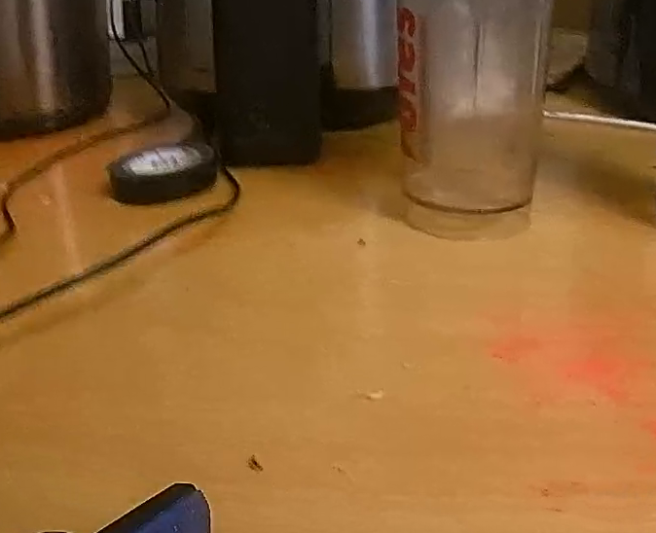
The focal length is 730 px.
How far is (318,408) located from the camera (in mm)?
266

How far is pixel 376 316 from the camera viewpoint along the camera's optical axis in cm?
32.3

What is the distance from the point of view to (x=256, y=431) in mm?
256

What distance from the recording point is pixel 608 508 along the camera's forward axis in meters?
0.208

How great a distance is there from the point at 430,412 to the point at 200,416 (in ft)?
0.283

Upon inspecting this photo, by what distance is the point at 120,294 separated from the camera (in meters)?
0.359

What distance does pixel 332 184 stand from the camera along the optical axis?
1.556ft

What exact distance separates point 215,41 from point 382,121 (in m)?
0.164

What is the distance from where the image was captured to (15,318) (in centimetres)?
34.1

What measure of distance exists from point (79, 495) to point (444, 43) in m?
0.258

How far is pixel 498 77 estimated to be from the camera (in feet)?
1.124

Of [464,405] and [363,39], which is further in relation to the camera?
[363,39]

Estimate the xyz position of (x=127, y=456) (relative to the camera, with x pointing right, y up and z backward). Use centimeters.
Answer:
(-7.3, -6.6, -24.7)

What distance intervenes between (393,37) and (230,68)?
13.7 centimetres

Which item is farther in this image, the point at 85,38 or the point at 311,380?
the point at 85,38

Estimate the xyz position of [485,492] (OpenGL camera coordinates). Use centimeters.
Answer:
(4.9, -7.2, -22.0)

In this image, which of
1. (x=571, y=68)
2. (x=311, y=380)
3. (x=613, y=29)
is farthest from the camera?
(x=571, y=68)

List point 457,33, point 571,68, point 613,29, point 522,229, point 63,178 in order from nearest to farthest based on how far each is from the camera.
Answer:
point 457,33 < point 522,229 < point 63,178 < point 613,29 < point 571,68

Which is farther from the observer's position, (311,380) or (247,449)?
(311,380)

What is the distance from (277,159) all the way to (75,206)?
143 mm

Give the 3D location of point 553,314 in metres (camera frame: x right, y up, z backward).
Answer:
(0.102, -0.021, -0.317)

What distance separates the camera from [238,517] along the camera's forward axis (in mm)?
218

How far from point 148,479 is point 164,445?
18 millimetres
